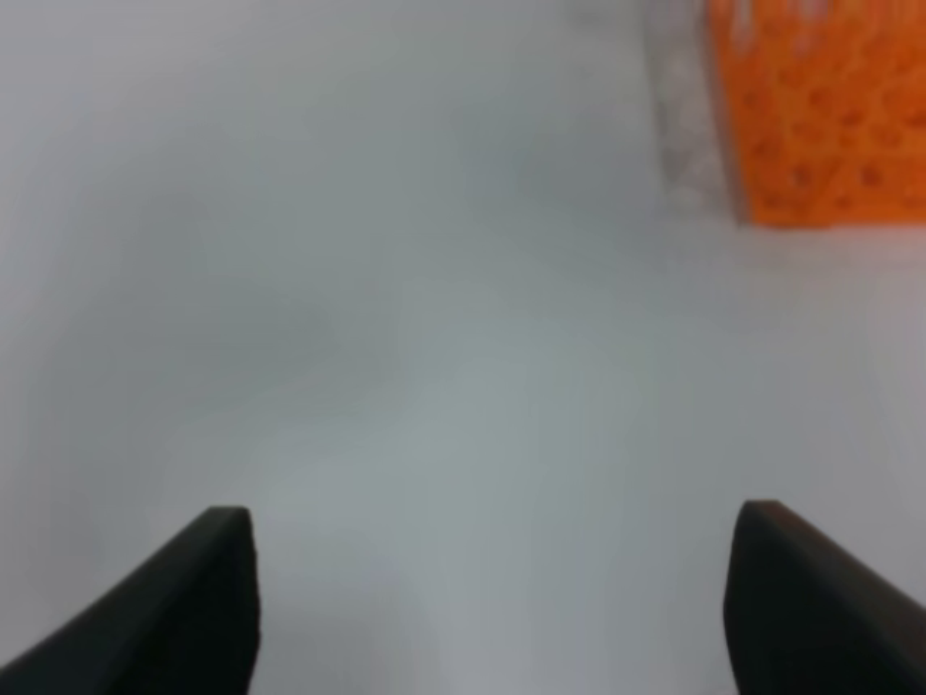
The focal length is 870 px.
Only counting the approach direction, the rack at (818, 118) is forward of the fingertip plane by 33 centimeters.
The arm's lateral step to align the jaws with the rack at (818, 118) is 17 centimeters to the right.
